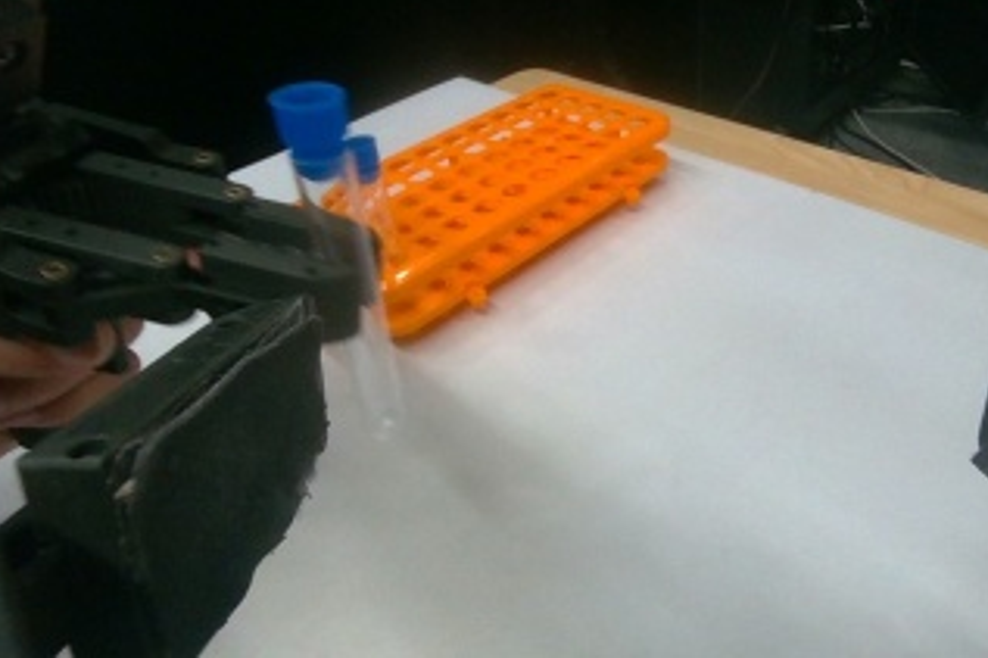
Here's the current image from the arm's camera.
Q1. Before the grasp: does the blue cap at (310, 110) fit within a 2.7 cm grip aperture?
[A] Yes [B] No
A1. [A] Yes

